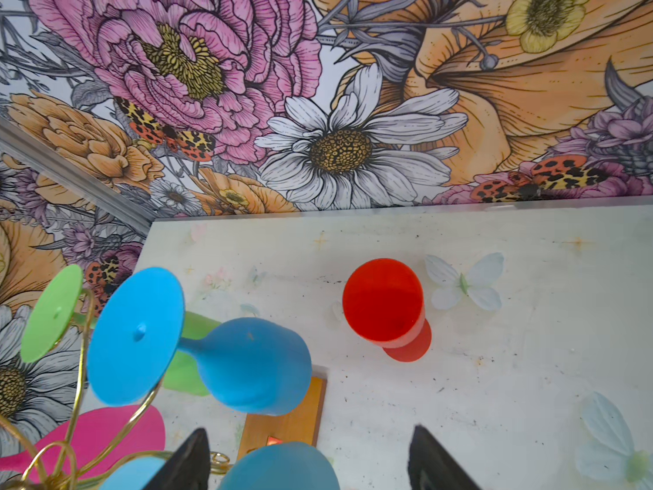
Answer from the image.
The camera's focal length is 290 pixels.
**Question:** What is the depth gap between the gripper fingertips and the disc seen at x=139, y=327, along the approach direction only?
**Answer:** Something like 8.2 cm.

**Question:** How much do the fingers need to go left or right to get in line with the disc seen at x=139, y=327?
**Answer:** It's 9.9 cm to the left.

